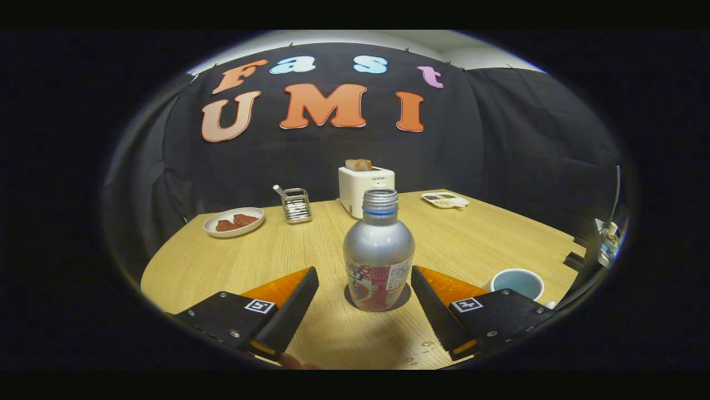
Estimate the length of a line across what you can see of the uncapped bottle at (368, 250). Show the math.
Physical size ≈ 6.1 cm
Edge pixels: (343, 250), (414, 250)
Size in the image = 414 − 343 = 71 px
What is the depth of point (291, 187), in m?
0.653
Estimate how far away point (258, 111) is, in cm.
49.7
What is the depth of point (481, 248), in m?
0.323
